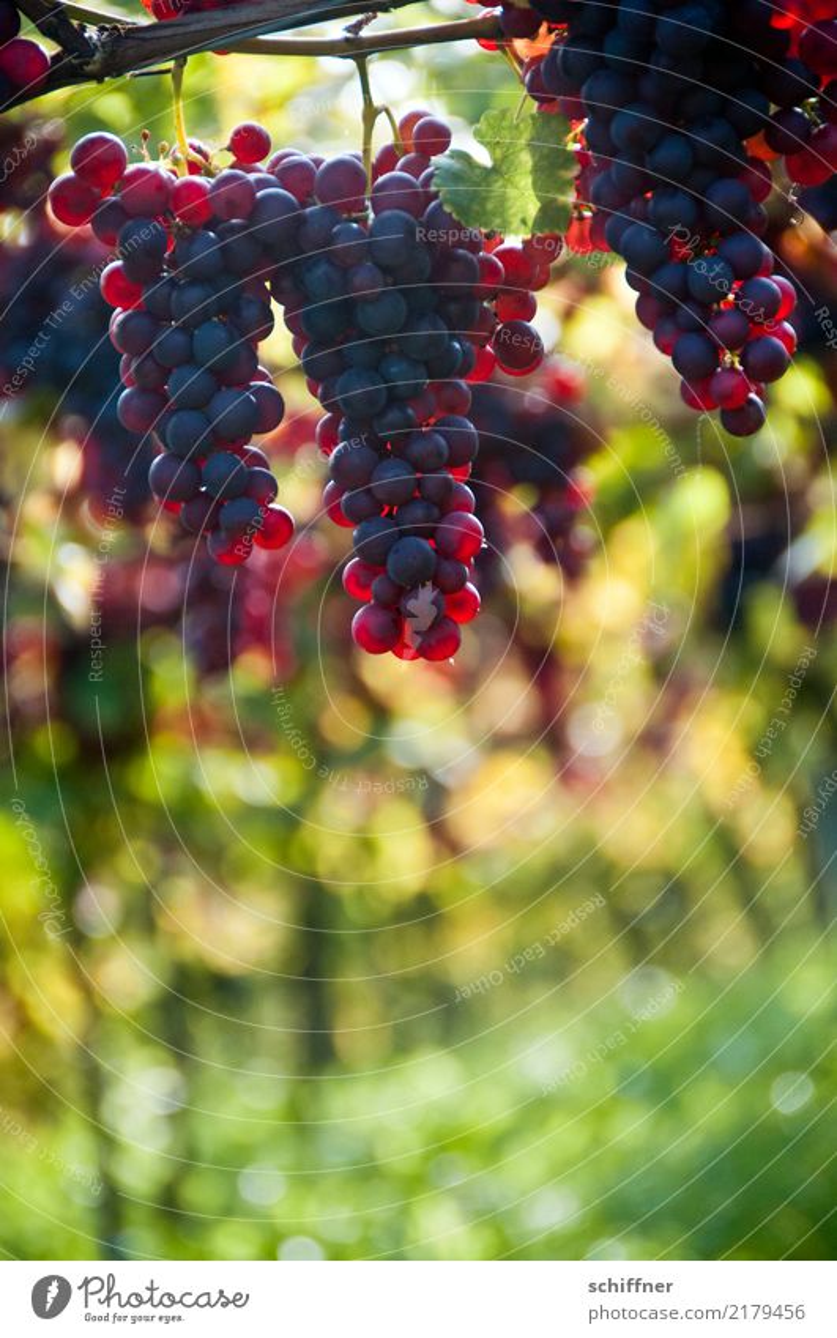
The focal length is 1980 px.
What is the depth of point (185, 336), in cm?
66.7
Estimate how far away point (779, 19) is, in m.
0.65
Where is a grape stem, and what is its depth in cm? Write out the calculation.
Pixel: (178, 114)
Edges: (177, 57), (183, 175)
Apparent size = √((183 - 177)² + (175 - 57)²) = 118 px
Actual size ≈ 3.9 cm
Distance = focal length × actual size / apparent size = 1980 × 3.9 / 118 = 65.4 cm
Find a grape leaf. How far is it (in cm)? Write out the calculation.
Pixel: (511, 175)
Edges: (443, 202), (571, 152)
Apparent size = √((571 - 443)² + (202 - 152)²) = 137 px
Actual size ≈ 4.6 cm
Distance = focal length × actual size / apparent size = 1980 × 4.6 / 137 = 66.5 cm
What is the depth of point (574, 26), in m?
0.64
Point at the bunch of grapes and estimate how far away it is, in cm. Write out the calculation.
Pixel: (404, 372)
Edges: (399, 126), (418, 656)
Apparent size = √((418 - 399)² + (656 - 126)²) = 530 px
Actual size ≈ 17.7 cm
Distance = focal length × actual size / apparent size = 1980 × 17.7 / 530 = 66.1 cm
